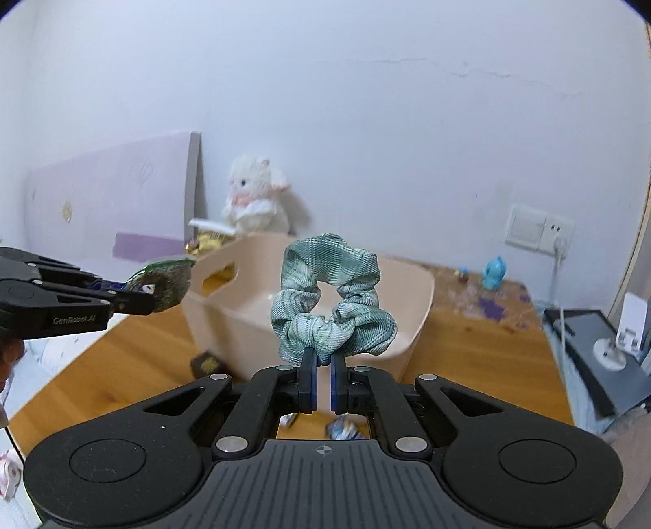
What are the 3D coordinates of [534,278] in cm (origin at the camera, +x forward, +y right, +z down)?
(59.9, 49.9, -1.9)

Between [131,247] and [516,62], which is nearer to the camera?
[516,62]

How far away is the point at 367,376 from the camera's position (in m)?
0.10

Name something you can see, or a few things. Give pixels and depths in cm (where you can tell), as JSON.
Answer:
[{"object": "wooden table", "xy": [488, 358], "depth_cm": 40.0}, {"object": "small dark box", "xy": [206, 363], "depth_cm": 34.5}, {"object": "ruffled teal fabric scrunchie", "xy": [332, 301]}]

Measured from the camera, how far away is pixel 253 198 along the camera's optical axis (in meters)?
0.62

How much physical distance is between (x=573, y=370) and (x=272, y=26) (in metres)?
0.98

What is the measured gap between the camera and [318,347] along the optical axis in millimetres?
135

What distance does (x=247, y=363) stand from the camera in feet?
1.06

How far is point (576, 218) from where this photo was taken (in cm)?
49.9

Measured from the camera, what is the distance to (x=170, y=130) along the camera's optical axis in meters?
0.71

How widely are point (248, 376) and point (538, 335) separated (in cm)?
48.4

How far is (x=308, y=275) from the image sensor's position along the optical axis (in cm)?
15.4

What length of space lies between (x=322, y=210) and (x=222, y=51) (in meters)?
0.50

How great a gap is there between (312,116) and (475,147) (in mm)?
354

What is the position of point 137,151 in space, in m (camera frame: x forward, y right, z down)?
(0.719, -0.560, -0.403)

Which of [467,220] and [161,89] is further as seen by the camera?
[161,89]

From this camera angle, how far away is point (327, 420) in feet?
1.04

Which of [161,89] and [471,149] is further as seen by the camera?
[161,89]
